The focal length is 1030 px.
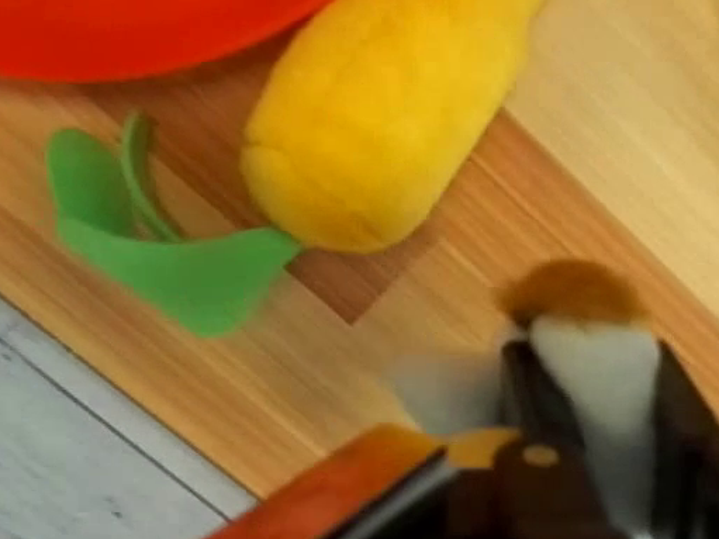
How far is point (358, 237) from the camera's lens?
0.661ft

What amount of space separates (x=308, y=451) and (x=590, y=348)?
0.354 ft

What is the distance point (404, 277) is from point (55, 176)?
7.8 centimetres

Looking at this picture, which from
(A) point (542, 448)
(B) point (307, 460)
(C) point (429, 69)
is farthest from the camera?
(B) point (307, 460)

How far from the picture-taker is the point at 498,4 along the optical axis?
0.189m

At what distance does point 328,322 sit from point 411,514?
128mm

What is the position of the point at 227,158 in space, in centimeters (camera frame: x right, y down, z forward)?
(-2.9, -2.4, 23.0)

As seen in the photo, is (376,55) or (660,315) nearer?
(376,55)

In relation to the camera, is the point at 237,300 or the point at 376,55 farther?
the point at 237,300

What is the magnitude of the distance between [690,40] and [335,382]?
4.38 inches

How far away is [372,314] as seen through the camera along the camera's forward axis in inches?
9.49

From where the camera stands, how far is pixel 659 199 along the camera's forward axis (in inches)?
8.97

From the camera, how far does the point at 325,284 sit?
24.0 cm

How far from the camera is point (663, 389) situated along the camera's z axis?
0.151 metres

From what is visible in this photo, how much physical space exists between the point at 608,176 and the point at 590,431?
9.2cm

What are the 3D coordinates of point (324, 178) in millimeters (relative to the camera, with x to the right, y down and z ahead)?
(-6, -17, 193)

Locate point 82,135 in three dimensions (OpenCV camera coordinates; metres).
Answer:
(-0.059, -0.028, 0.225)

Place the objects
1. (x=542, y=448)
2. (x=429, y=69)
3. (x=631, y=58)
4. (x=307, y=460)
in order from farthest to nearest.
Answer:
(x=307, y=460) > (x=631, y=58) > (x=429, y=69) > (x=542, y=448)

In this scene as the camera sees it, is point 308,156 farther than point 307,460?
No

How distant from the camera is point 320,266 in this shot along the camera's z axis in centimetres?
23.8

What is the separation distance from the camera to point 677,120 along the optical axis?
0.728ft

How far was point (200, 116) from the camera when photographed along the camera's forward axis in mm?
228

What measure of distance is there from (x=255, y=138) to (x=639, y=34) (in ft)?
0.278
